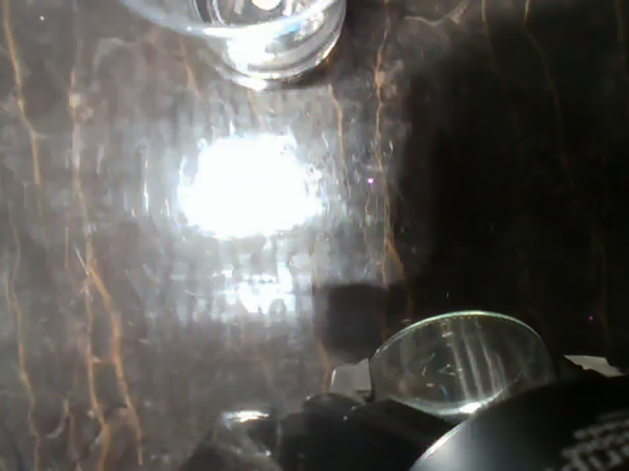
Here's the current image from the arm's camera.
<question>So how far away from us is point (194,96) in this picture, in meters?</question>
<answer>0.267 meters, roughly.</answer>
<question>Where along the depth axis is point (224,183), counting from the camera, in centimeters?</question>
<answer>About 27.2 centimeters.</answer>
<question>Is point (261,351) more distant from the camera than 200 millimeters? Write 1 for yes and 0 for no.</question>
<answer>1</answer>
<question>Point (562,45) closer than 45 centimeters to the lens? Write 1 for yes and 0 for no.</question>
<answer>1</answer>
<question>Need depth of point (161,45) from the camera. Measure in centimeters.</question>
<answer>Roughly 26.4 centimeters from the viewpoint.</answer>
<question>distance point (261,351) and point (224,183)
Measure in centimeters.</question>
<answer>Roughly 8.0 centimeters.</answer>
